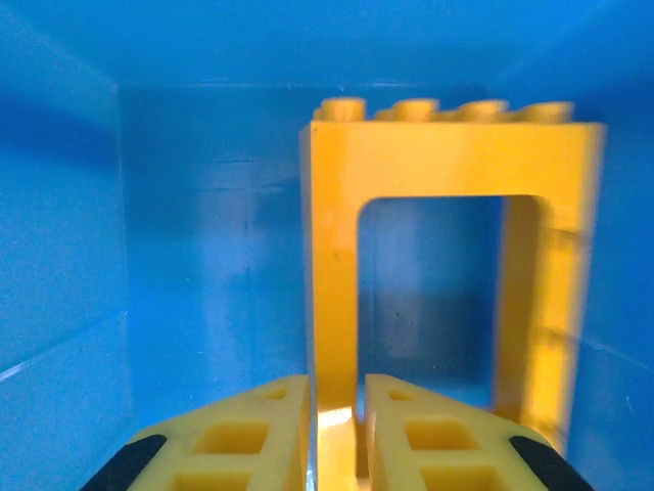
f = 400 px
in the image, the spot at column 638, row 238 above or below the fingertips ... above
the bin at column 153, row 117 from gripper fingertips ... 3.9in
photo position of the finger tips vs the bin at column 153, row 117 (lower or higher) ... lower
